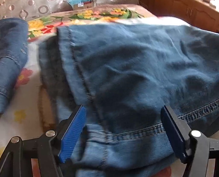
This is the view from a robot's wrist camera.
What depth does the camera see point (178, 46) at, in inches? 6.5 in
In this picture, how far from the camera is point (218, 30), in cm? 85.4 cm
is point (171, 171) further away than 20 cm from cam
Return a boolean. False
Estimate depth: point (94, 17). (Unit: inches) 40.4 in
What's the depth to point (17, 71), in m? 0.191 m
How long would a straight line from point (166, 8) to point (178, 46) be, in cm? 167.6 cm
